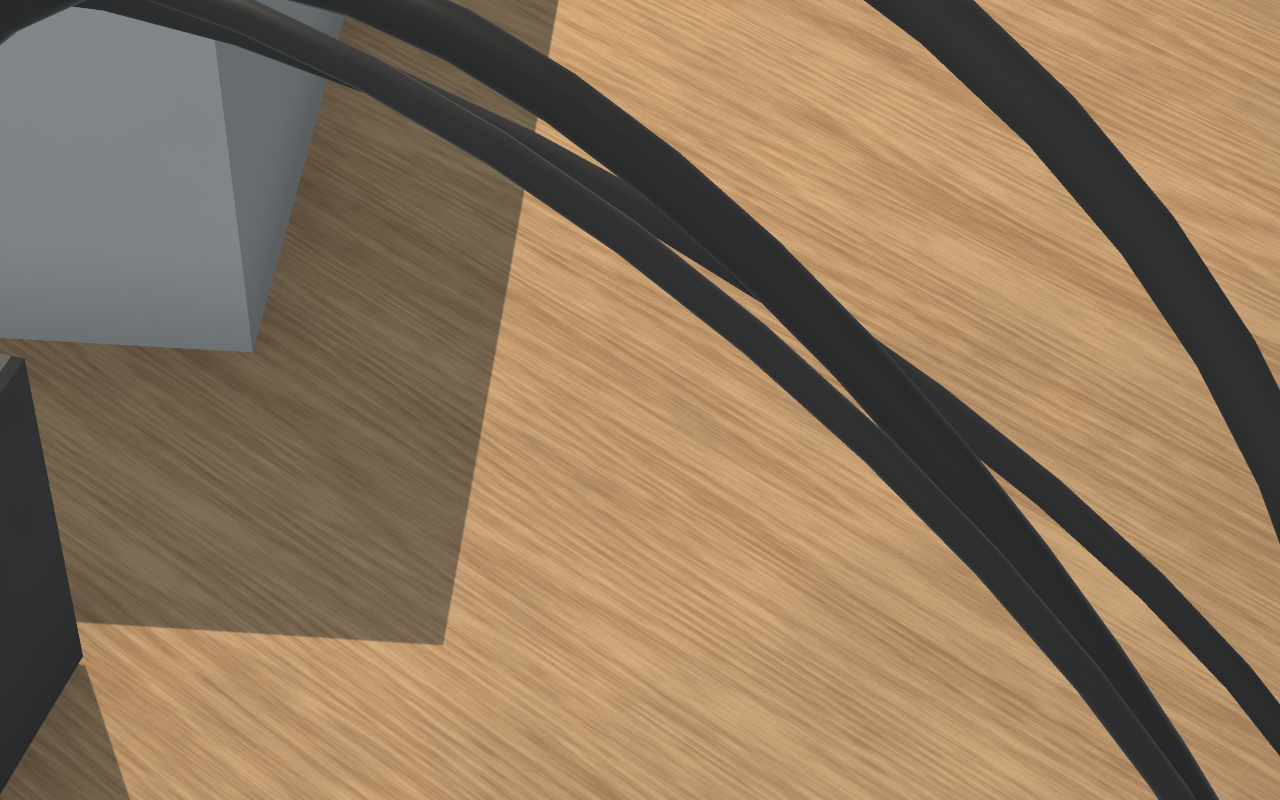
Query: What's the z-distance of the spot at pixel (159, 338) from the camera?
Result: 78.9 cm
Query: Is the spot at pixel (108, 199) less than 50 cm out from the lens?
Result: no
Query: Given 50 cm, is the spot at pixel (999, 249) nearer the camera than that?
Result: no
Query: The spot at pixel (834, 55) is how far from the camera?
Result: 89.3 cm
